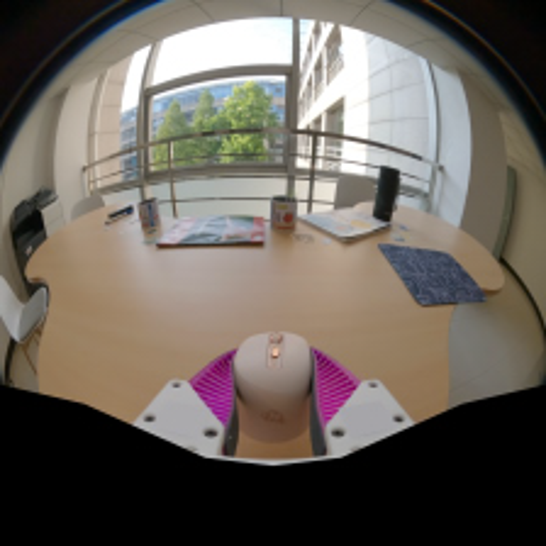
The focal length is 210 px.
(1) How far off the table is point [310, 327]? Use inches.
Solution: 0.0 inches
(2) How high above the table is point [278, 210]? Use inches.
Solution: 2.5 inches
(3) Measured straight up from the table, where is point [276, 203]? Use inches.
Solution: 3.1 inches
